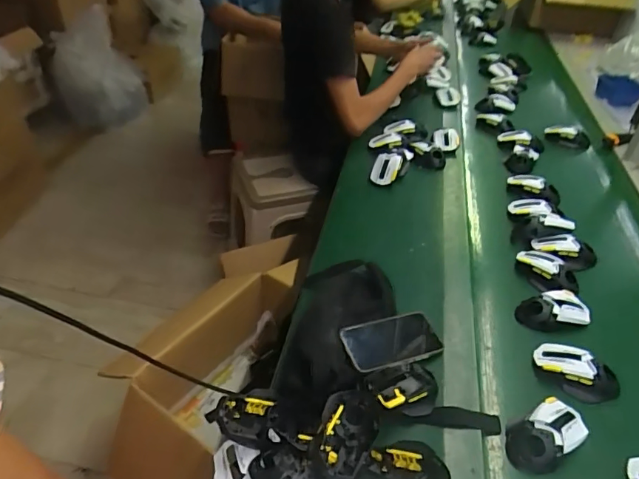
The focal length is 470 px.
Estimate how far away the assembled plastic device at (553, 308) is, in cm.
78.5
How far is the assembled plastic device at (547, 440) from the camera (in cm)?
61.9
